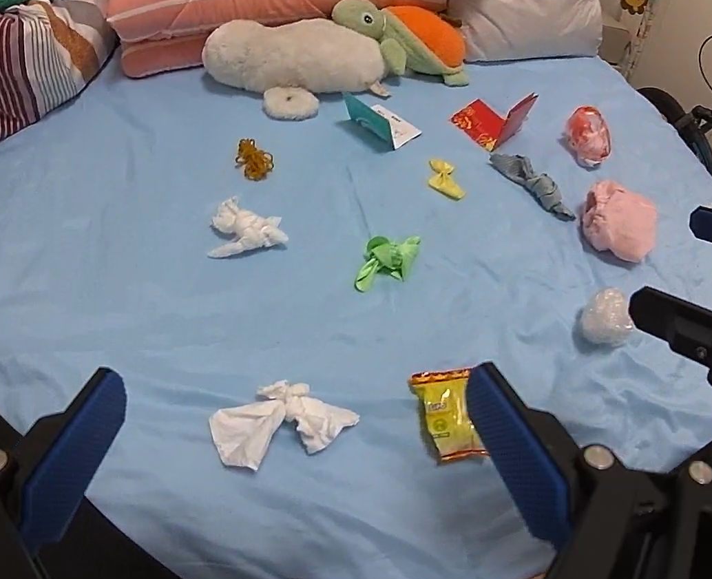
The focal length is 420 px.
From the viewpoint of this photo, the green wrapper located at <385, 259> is 0.44 m away.
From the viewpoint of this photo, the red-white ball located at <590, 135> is 0.56 m away.
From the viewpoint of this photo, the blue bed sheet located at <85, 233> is 0.44 m away.
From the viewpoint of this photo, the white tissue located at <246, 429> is 0.33 m away.
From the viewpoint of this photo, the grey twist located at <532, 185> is 0.54 m away.
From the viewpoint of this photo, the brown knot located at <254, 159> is 0.50 m away.
